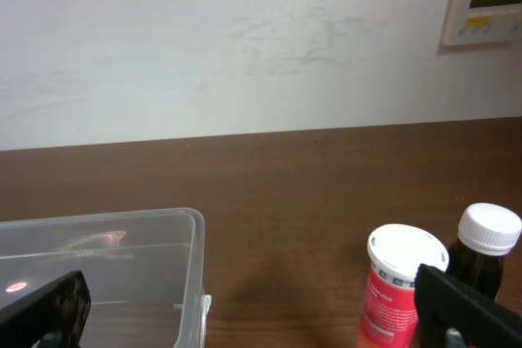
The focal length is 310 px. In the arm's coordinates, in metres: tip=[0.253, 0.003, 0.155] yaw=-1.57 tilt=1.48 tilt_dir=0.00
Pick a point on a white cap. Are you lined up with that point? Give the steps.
White cap: pixel (489, 225)
Spot straight below the gripper: below the picture
Error right in the picture ~ 0.150 m
Error up in the picture ~ 0.086 m
Picture right, in the arm's axes = (cos(yaw), sin(yaw)) = (cos(-1.57), sin(-1.57)) = (0.001, -1.000)
Picture up, in the arm's axes = (-sin(yaw), cos(yaw)) = (1.000, 0.001)
Move = error right * picture right + error up * picture up = 0.150 * (0.001, -1.000) + 0.086 * (1.000, 0.001) = (0.086, -0.150) m
New position = tip + move = (0.253, 0.003) + (0.086, -0.150) = (0.339, -0.147) m
Length of the move = sqrt(0.086**2 + (-0.150)**2) = 0.173 m
Lined up (within 0.02 m)? 0.173 >= 0.02, so no
